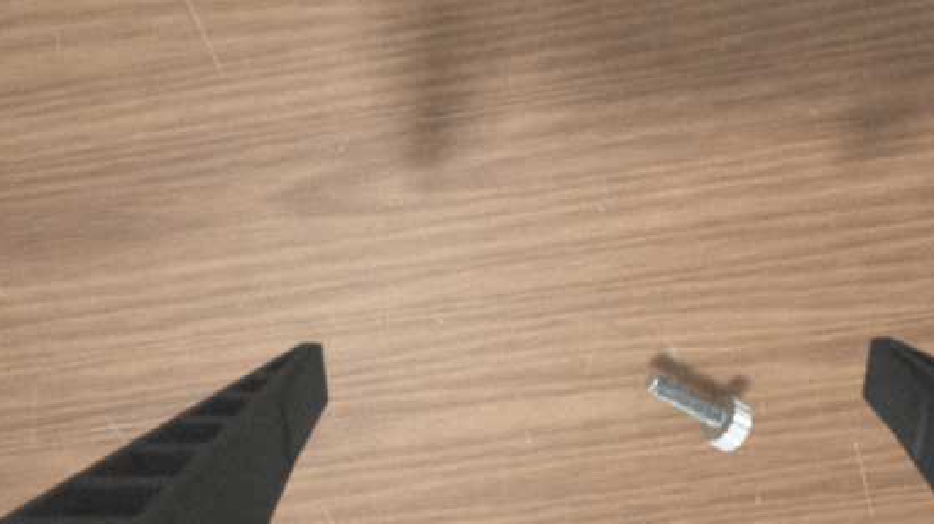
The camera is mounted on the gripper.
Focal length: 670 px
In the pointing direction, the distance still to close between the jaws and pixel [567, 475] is 6.0 cm.
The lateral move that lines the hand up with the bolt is 3.8 cm right.
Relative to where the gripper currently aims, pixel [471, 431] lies 2.9 cm left and 5.5 cm down.
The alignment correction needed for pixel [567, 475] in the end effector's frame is 0.1 cm left and 7.0 cm down.
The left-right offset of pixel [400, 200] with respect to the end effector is 4.5 cm left.
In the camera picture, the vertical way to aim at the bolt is down.
